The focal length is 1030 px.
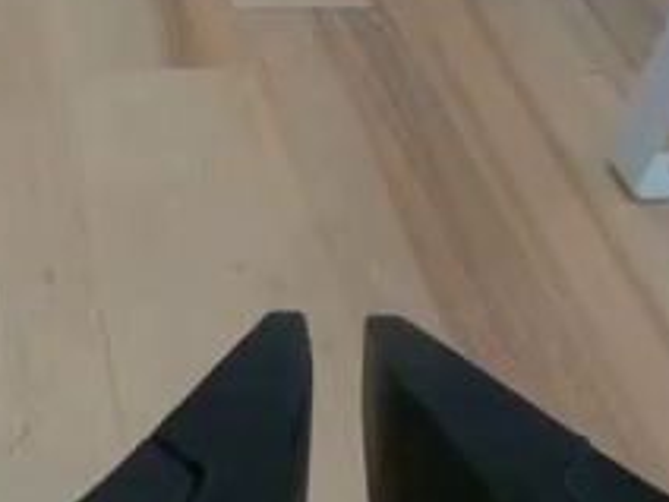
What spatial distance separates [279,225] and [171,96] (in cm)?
4.7

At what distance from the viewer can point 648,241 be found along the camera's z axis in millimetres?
248

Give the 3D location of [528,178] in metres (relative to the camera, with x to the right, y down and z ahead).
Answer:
(0.047, -0.018, 0.255)

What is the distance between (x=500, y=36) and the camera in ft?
0.969

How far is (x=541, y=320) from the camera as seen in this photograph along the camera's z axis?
0.223m

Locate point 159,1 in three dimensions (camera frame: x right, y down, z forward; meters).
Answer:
(-0.048, -0.068, 0.271)

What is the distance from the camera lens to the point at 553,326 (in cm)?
22.3

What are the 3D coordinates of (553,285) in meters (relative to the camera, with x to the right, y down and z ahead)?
(0.048, 0.007, 0.231)

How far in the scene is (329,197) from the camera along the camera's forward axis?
0.766 ft

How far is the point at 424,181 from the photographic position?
9.65 inches

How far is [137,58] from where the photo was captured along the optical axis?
25.2 cm

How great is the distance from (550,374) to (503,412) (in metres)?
0.135

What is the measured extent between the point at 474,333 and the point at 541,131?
76 millimetres

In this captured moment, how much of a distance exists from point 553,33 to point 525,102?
0.038m

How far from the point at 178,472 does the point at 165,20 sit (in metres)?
0.213

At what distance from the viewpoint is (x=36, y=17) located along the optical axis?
0.256 m

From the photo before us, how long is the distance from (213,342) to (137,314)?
0.016 m

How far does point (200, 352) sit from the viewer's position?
0.647 feet
